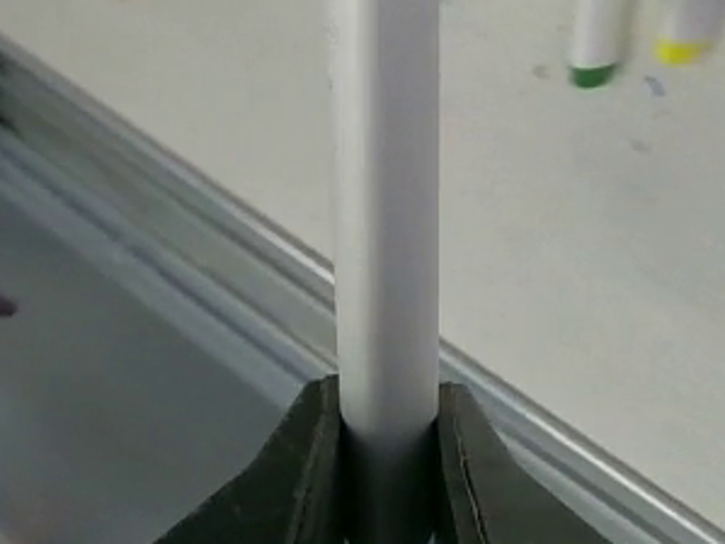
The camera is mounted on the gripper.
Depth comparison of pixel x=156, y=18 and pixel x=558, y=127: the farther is pixel x=156, y=18.
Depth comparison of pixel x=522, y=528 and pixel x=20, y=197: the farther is pixel x=20, y=197.
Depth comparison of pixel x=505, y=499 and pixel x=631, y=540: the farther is pixel x=631, y=540.
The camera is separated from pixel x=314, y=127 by 31 centimetres.
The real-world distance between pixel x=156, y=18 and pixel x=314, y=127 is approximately 7 centimetres.
